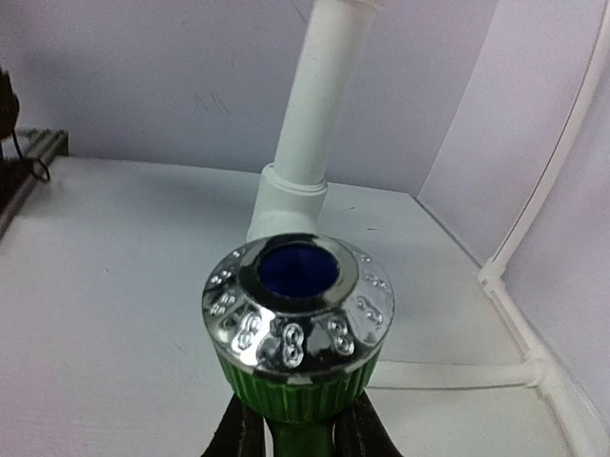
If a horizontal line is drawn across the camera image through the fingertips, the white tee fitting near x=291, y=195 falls above it.
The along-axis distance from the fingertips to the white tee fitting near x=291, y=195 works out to 8 centimeters.
